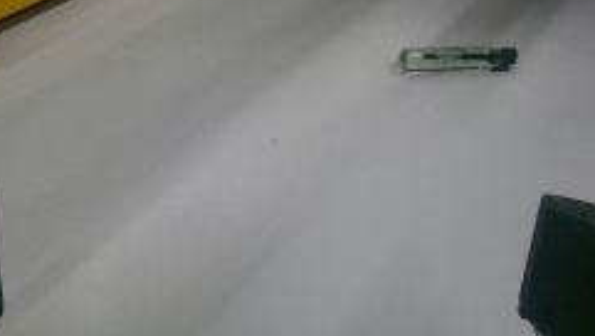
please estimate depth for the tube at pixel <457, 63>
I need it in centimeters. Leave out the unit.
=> 25.3
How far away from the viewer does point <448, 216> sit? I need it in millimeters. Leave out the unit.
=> 194
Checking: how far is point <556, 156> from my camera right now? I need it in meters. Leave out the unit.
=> 0.224
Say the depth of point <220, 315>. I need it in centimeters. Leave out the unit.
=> 15.5
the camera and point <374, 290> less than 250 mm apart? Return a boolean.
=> true
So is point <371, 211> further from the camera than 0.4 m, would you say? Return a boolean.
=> false
